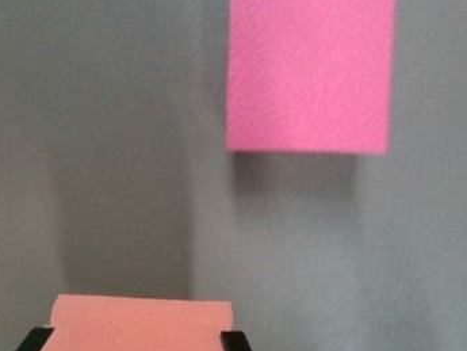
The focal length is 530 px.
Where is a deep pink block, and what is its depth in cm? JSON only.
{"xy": [309, 77], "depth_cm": 19.2}
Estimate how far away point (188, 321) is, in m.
0.160
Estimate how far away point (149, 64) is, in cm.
26.1
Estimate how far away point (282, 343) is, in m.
0.258
